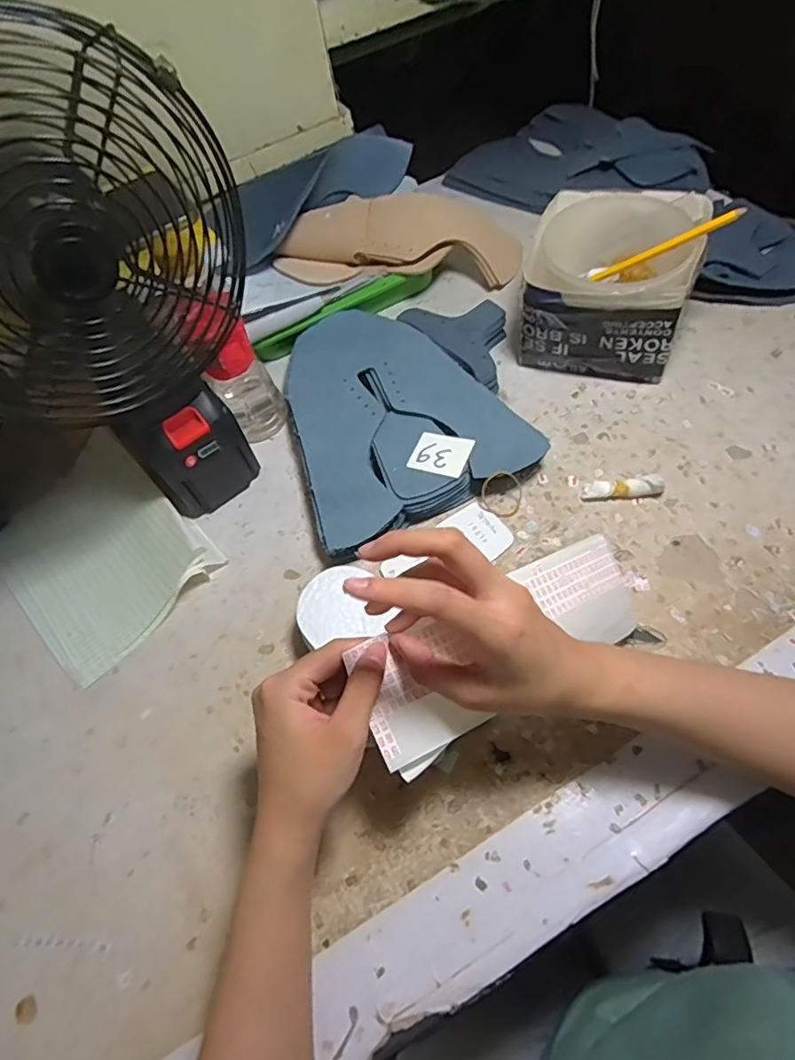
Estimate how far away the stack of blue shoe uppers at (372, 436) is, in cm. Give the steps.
Opposite edges: (319, 541), (545, 436)
True span ≈ 22.4 cm
Span in the image = √((545 − 319)² + (541 − 436)²) = 249 px
Focal length ≈ 580 px
Depth = focal length × true span ÷ span in the image = 580 × 22.4 ÷ 249 = 52.2 cm
